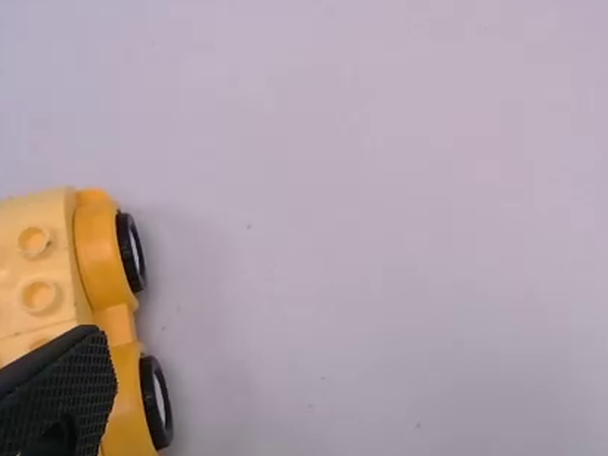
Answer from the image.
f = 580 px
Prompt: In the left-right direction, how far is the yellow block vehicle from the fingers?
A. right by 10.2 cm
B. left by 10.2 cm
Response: B.

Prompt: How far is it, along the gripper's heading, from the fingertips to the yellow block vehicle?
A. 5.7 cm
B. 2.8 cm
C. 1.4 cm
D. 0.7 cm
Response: A.

